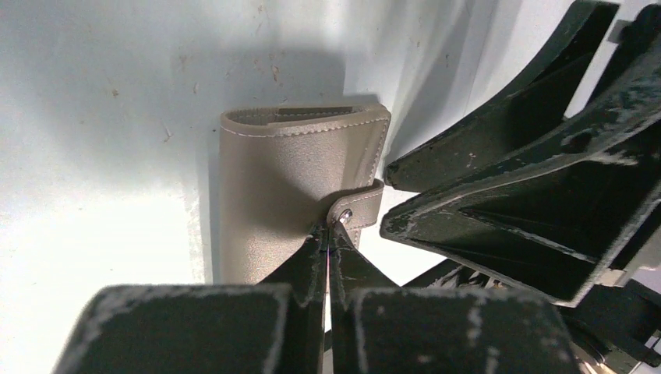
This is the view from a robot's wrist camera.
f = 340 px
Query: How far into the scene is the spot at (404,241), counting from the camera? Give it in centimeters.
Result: 15
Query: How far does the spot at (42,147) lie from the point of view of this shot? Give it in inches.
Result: 4
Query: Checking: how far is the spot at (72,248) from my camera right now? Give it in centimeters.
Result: 11
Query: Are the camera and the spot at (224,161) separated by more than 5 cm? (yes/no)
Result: yes
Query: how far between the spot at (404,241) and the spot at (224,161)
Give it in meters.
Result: 0.08
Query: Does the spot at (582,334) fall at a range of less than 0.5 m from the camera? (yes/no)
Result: yes
